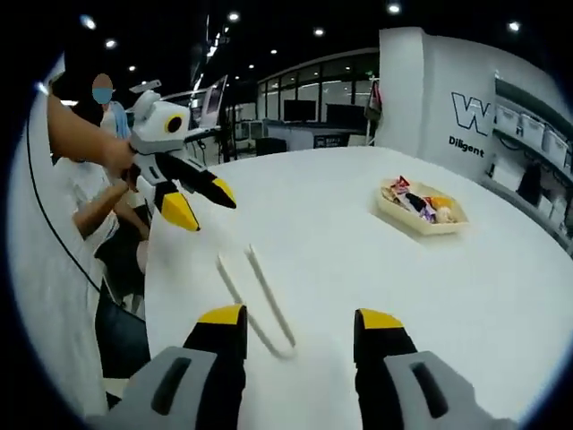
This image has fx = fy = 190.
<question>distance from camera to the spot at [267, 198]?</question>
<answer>Close to 0.366 m.</answer>
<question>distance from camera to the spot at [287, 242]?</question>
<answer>Close to 0.251 m.</answer>
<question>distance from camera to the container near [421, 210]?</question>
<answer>Close to 0.279 m.</answer>
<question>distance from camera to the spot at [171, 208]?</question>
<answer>Close to 0.144 m.</answer>
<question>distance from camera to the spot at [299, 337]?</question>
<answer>Close to 0.141 m.</answer>
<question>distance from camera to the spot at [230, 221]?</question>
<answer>Close to 0.294 m.</answer>
